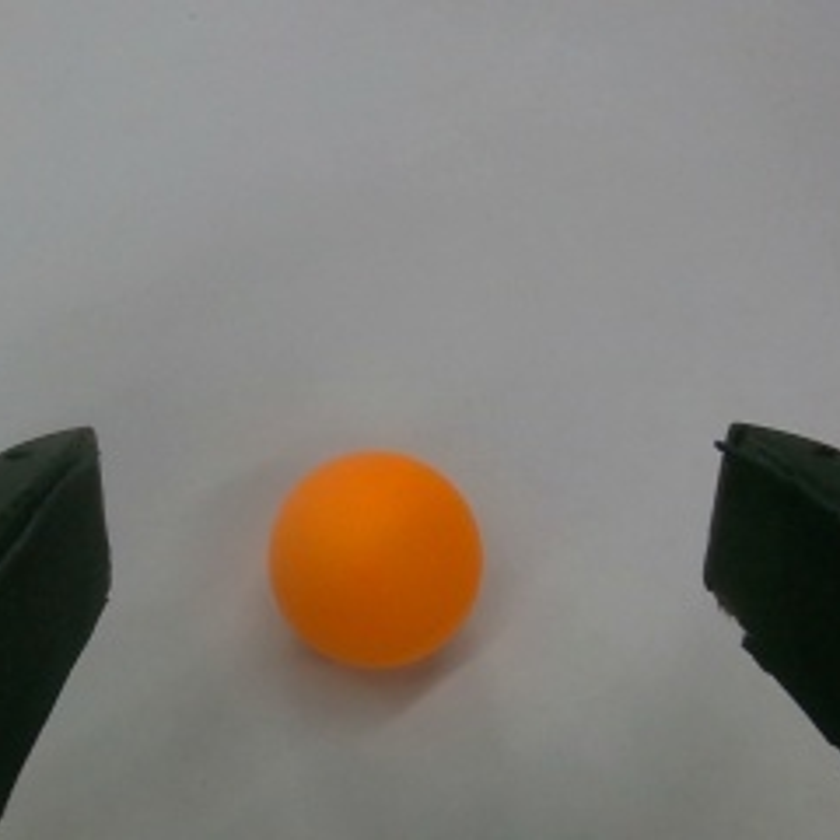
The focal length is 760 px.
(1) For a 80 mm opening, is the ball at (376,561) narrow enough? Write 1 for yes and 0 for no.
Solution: 1
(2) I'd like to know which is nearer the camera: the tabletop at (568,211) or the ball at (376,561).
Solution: ball
